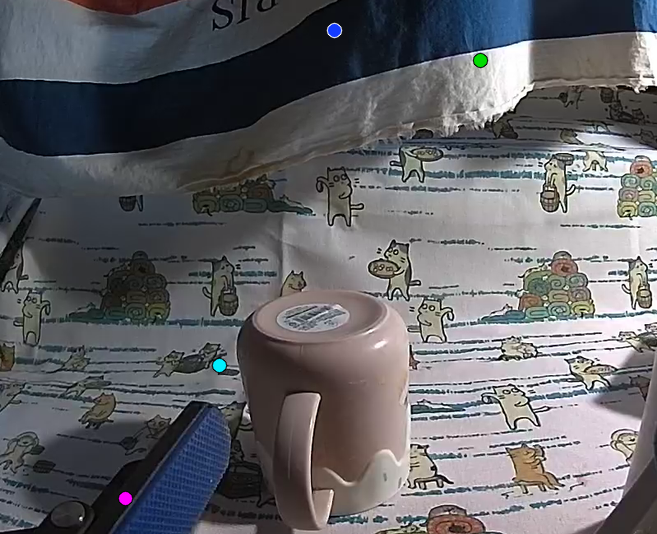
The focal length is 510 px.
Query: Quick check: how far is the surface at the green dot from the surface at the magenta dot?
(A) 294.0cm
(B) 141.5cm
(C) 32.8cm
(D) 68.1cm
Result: C
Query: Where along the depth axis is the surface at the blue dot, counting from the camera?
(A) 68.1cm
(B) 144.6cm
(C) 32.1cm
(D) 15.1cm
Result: C
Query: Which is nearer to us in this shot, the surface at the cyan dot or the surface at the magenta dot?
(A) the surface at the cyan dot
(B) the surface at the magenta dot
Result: B
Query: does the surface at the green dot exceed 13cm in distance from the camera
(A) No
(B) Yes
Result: B
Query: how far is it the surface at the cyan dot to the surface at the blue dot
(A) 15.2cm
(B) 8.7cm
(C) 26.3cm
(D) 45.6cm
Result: C
